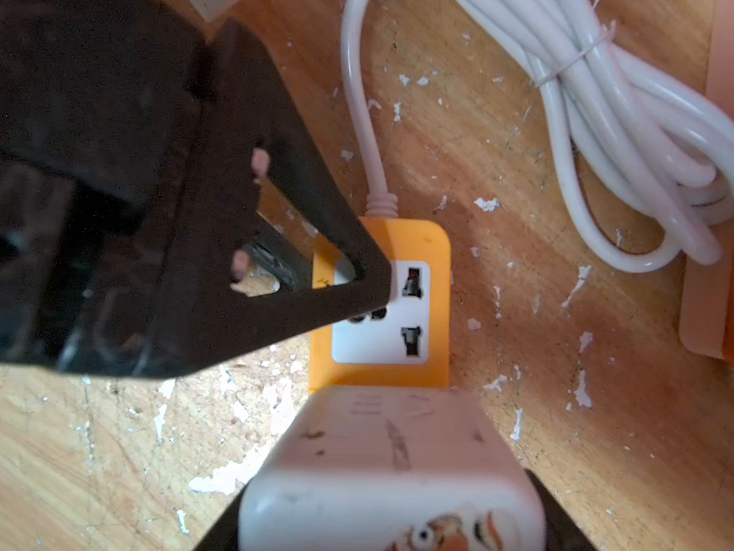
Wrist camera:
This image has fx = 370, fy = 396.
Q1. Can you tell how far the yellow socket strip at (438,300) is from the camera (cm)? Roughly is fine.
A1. Close to 13cm.

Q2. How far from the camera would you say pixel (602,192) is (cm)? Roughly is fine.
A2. Looks like 16cm.

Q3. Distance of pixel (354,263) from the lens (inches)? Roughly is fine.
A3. It's roughly 5in from the lens.

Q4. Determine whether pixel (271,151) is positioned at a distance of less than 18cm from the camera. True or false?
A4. True.

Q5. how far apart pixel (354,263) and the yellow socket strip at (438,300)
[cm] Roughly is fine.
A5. Just about 3cm.

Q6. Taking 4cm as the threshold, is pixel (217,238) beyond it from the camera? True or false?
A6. True.

